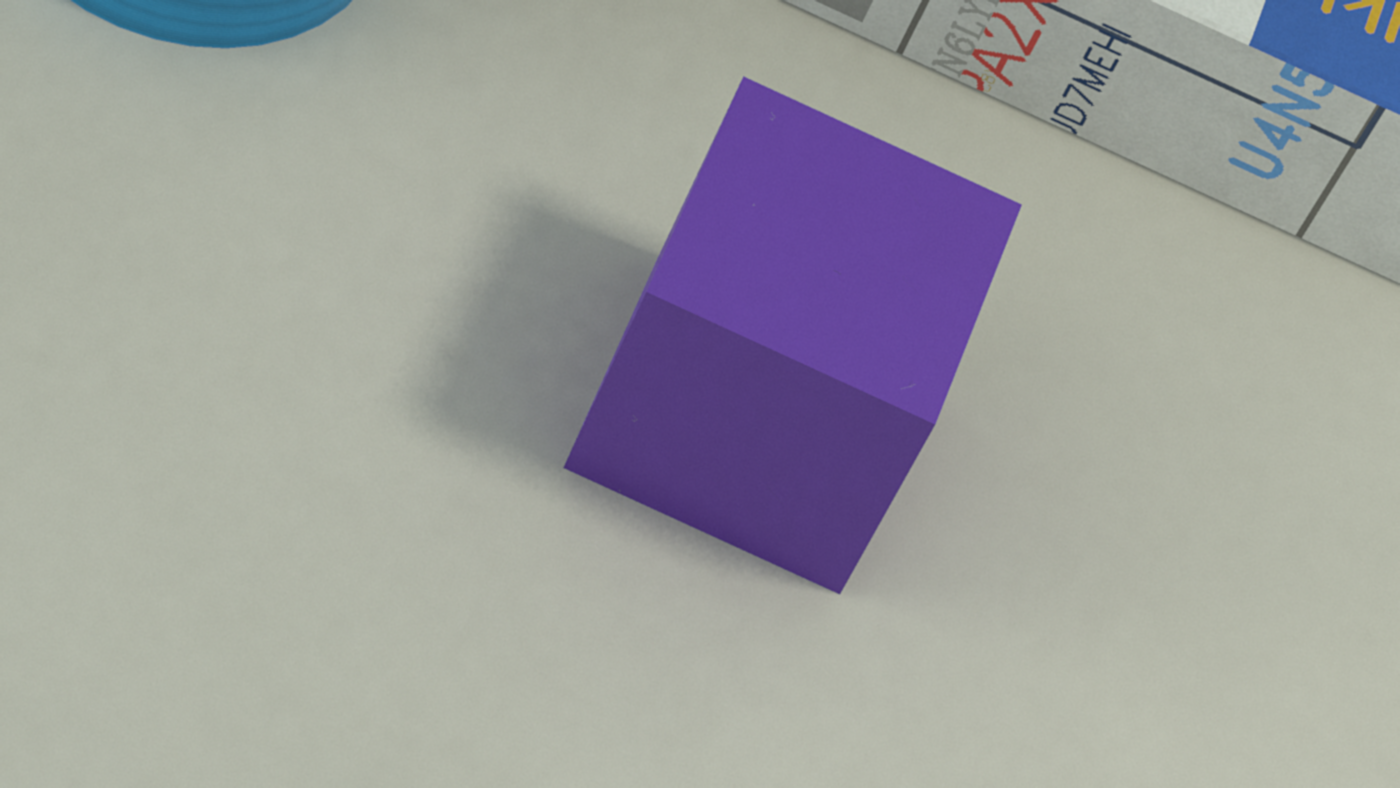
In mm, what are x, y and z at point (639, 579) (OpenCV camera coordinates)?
(-9, 29, 864)

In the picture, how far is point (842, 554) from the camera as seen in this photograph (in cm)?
86.6

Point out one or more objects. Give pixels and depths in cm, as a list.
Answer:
- cube [795,337]: 83.8 cm

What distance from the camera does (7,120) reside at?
0.880 m

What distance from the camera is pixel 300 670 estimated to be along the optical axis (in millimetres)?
836

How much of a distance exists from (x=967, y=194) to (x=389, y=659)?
116 mm

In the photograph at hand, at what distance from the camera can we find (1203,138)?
0.934m

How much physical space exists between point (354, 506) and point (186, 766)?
57 mm

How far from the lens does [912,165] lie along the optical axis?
864mm

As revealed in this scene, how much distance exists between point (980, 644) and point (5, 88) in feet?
0.587

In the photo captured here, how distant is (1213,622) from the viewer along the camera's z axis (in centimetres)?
89.2

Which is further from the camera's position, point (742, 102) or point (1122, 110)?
point (1122, 110)

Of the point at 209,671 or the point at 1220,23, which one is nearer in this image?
the point at 209,671

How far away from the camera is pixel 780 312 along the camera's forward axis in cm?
84.0

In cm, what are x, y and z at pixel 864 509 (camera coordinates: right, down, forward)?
(2.5, 1.8, 85.6)

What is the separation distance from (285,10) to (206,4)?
0.014 m

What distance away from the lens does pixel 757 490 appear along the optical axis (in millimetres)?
861
